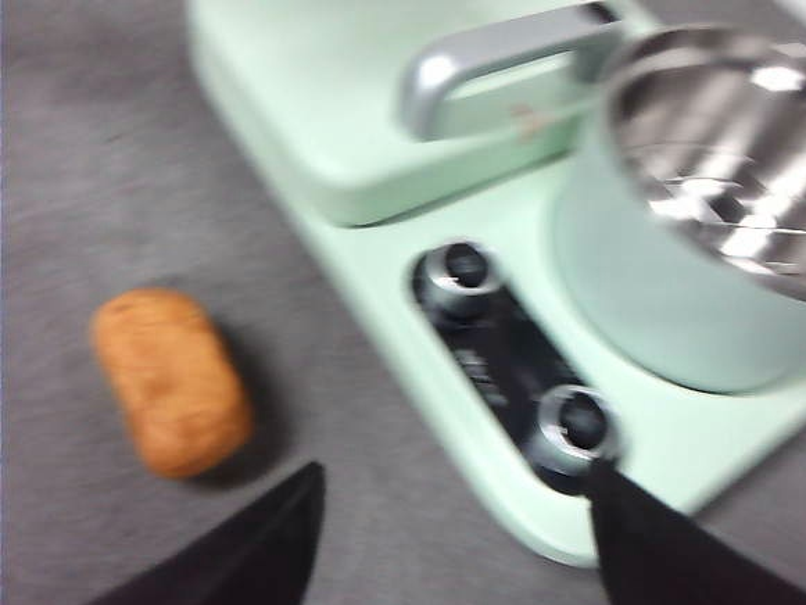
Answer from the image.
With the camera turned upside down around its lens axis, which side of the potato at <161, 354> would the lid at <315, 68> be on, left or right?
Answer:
Left.
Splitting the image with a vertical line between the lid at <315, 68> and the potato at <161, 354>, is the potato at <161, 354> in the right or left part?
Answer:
Left.
